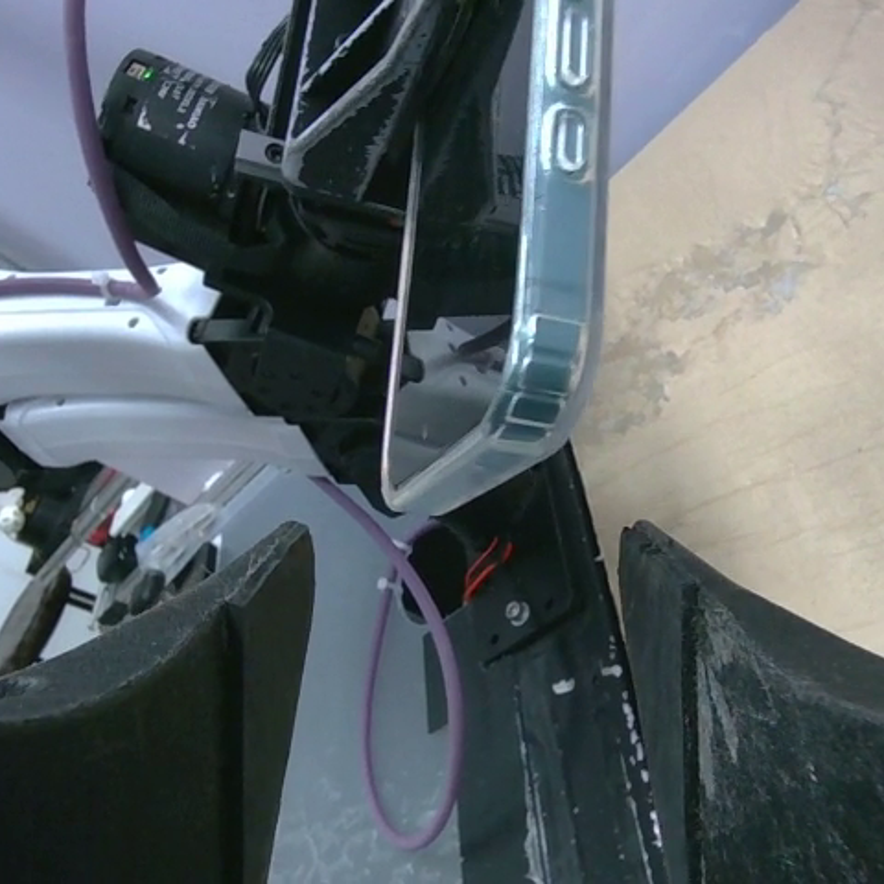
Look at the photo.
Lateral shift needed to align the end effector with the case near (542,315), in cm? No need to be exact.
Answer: 1 cm right.
